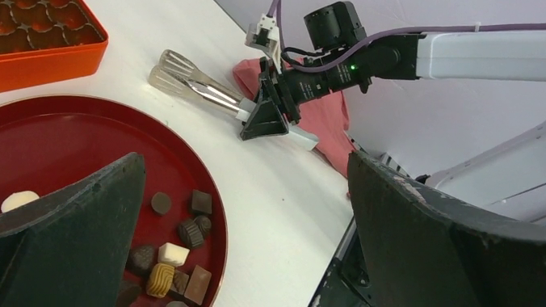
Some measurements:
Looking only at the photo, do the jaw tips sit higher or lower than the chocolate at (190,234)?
higher
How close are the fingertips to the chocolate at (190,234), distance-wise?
27.5 cm
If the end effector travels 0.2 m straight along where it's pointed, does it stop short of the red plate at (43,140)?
no
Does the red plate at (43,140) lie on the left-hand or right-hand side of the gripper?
left
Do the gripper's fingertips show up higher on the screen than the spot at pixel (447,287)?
yes
